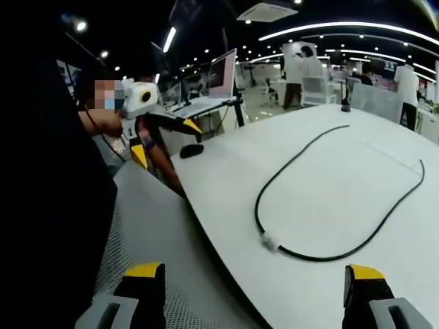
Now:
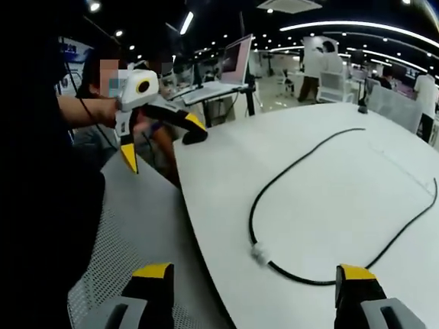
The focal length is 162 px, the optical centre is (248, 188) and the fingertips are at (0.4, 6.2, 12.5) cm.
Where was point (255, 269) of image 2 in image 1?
[266, 254]
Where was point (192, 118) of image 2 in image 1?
[190, 123]
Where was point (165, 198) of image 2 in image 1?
[171, 207]
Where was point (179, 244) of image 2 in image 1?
[190, 246]
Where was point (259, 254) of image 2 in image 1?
[268, 241]
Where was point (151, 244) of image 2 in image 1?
[165, 245]
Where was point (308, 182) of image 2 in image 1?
[302, 176]
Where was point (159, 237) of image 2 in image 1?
[171, 239]
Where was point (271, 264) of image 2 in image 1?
[281, 248]
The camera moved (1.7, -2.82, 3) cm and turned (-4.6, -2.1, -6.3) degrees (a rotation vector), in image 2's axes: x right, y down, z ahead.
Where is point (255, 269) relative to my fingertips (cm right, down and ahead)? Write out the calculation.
Same point in image 1: (266, 254)
Lens distortion: too large to triangulate
Estimated depth ≈ 21.1 cm
Right of the camera ≈ 1.0 cm
Down from the camera ≈ 11.5 cm
Offset = (right, down, depth) - fingertips = (1.0, 11.5, 21.1) - (0.4, 6.2, 12.5) = (0.6, 5.3, 8.6) cm
Between the fingers? no
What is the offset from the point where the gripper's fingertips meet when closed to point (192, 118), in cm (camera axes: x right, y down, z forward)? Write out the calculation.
Same point in image 1: (190, 123)
Lens distortion: too large to triangulate
Estimated depth ≈ 27.0 cm
Right of the camera ≈ -10.4 cm
Down from the camera ≈ -13.1 cm
Offset = (right, down, depth) - fingertips = (-10.4, -13.1, 27.0) - (0.4, 6.2, 12.5) = (-10.8, -19.3, 14.5) cm
Between the fingers? no
